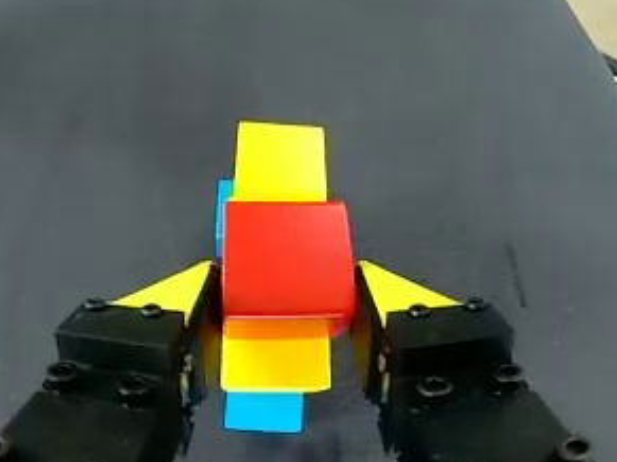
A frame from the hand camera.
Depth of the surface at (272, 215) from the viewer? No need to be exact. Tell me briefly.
Looks like 11 centimetres.
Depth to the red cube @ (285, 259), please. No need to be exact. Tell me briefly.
11 centimetres, roughly.
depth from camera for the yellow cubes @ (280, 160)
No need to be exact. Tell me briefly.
Depth: 15 centimetres.
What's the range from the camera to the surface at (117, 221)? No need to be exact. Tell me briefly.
Looks like 22 centimetres.
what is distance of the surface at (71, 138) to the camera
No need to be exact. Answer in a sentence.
I'd say 24 centimetres.
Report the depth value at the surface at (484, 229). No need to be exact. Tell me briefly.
Maybe 25 centimetres.
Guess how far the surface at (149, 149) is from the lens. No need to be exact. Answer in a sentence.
It's 24 centimetres away.
